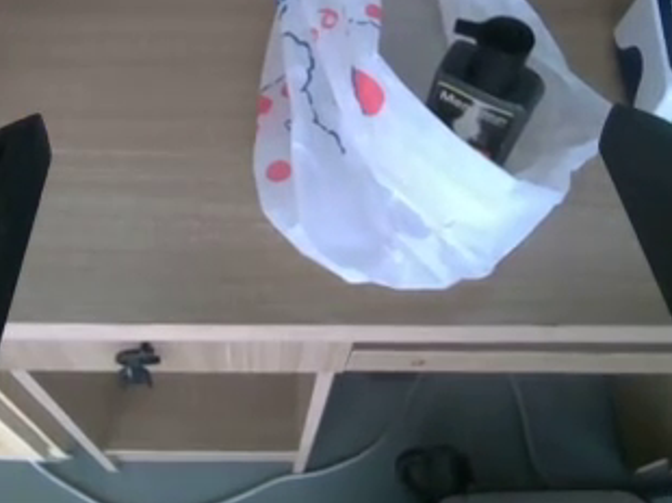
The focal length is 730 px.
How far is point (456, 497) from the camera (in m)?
1.066
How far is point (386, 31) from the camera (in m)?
0.596
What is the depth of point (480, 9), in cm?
57.0
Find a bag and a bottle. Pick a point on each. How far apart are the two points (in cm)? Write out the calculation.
Bag: at (393, 204), depth ≈ 43.4 cm
Bottle: at (484, 94), depth ≈ 43.9 cm
Difference across the image ≈ 8.7 cm
Depth difference = 43.9 - 43.4 = 0.5 cm
Straight-line distance = √(difference across the image² + depth difference²) = √(8.7² + 0.5²) = 8.7 cm
